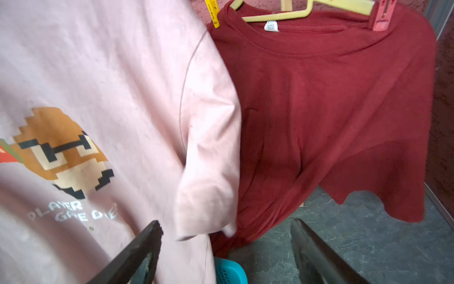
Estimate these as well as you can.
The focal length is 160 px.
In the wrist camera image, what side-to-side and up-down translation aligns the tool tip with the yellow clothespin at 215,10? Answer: 2.2 centimetres to the left; 16.4 centimetres up
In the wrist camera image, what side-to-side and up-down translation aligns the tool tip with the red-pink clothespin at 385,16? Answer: 17.0 centimetres to the right; 12.1 centimetres up
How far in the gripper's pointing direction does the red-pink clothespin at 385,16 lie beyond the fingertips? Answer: about 14.4 centimetres
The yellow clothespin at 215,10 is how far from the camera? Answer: about 33.3 centimetres
